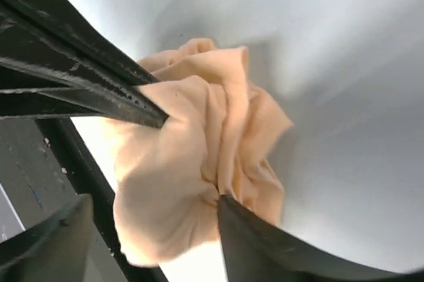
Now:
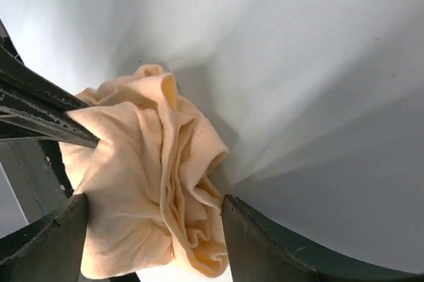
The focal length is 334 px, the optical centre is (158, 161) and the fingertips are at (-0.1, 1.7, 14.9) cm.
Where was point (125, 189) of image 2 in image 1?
[189, 168]
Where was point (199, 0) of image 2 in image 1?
out of view
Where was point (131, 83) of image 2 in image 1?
[191, 57]
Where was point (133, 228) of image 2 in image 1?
[189, 209]
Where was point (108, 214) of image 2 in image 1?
[168, 196]
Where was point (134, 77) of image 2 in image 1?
[187, 51]
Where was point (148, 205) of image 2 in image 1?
[205, 184]
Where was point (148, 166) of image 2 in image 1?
[211, 143]
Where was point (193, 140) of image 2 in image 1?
[257, 116]
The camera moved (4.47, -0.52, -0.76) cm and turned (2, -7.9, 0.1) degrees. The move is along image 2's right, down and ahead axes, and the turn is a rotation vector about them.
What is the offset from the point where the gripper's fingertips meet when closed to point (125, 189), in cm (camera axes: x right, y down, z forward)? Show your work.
Match in image 1: (189, 168)
Lens distortion: small
Without the rotation = (189, 168) rotated by (-2, 7.9, -0.1) degrees = (236, 180)
Disparity in x = 236 - 125 = 111 px
Pixels from centre = 236 - 158 = 78 px
Depth = (focal length * move right - pixels from centre * move ahead) / disparity = (334 * 4.47 - 78 * (-0.76)) / 111 = (1492.98 - (-59.28)) / 111 = 1552.26 / 111 = 14.0 cm
Right of the camera = (x - centre x) * depth / focal length = (125 - 158) * 14.0 / 334 = -1.4 cm
Down from the camera = (y - centre y) * depth / focal length = (189 - 161) * 14.0 / 334 = 1.2 cm
From the fingertips = (right, down, depth) - fingertips = (-1.4, 1.2, 14.0) - (-0.1, 1.7, 14.9) = (-1.3, -0.5, -0.9) cm
Is that point where the fingertips would close? maybe
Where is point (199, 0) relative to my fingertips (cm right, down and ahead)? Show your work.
Match in image 1: out of view, so can't triangulate
Depth ~ 13.7 cm
Right of the camera = (x - centre x) * depth / focal length = (199 - 158) * 13.7 / 334 = 1.7 cm
Down from the camera = (y - centre y) * depth / focal length = (0 - 161) * 13.7 / 334 = -6.6 cm
From the fingertips = (right, down, depth) - fingertips = (1.7, -6.6, 13.7) - (-0.1, 1.7, 14.9) = (1.8, -8.3, -1.2) cm
Is that point where the fingertips would close? no
